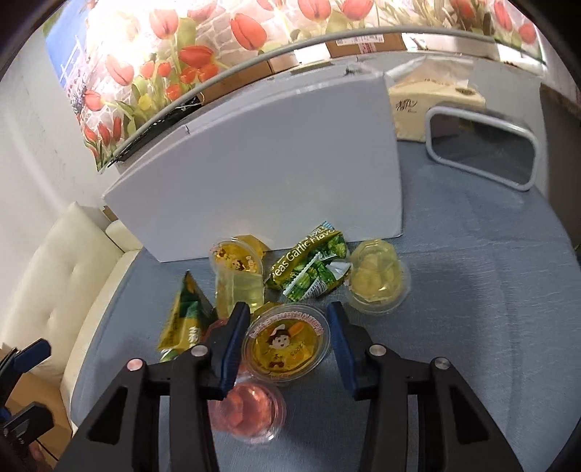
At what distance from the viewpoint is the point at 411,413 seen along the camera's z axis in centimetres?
8.2

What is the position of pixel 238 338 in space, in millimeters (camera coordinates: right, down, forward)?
(-21, 38, 89)

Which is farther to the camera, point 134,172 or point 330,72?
point 330,72

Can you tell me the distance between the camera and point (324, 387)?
112mm

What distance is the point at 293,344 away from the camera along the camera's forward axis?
0.113 meters

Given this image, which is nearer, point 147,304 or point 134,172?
point 134,172

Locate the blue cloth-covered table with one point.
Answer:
(490, 327)

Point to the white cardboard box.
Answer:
[272,163]

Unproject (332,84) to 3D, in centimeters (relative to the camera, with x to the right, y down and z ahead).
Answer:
(2.3, -8.3, 8.7)

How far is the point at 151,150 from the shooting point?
0.256m

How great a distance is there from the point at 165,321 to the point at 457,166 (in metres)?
0.351

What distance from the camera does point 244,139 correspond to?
120mm

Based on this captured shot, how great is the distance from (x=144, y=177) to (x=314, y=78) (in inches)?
9.47

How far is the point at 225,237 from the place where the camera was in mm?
197

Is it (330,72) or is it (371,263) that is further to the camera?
(330,72)

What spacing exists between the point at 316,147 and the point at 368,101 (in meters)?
0.041

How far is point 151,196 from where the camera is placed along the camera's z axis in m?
0.170

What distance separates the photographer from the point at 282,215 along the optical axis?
16.5cm

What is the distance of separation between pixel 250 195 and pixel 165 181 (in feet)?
0.239
